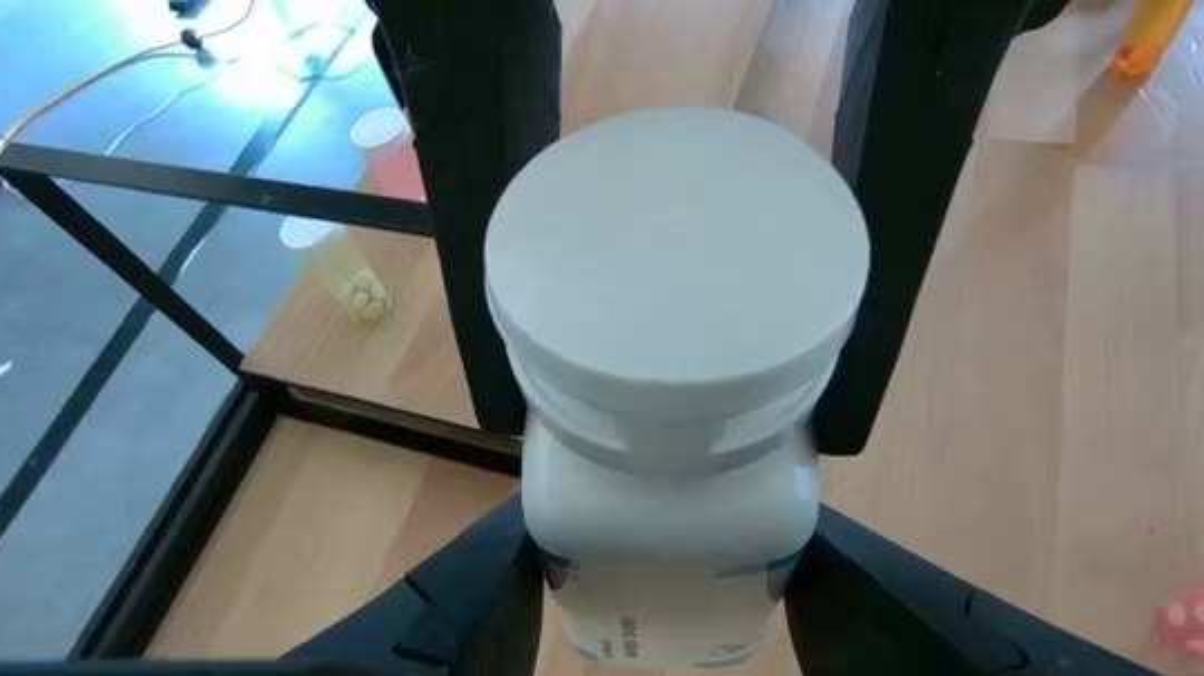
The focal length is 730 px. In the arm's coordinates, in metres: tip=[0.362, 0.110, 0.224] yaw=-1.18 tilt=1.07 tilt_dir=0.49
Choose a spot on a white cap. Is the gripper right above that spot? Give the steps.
White cap: pixel (676, 246)
Where the gripper would land: (669, 533)
Gap right in the picture ≈ 0.007 m
Gap up in the picture ≈ -0.002 m
Picture right, in the arm's axes = (cos(yaw), sin(yaw)) = (cos(-1.18), sin(-1.18)) = (0.381, -0.925)
Picture up, in the arm's axes = (-sin(yaw), cos(yaw)) = (0.925, 0.381)
Move = gap right × picture right + gap up × picture up = 0.007 × (0.381, -0.925) + (-0.002) × (0.925, 0.381) = (0.001, -0.007) m
Target = tip + move = (0.362, 0.110) + (0.001, -0.007) = (0.363, 0.103) m
Length of the move = √(0.001² + (-0.007)²) = 0.007 m
Lined up (within 0.02 m)? 0.007 < 0.02, so yes
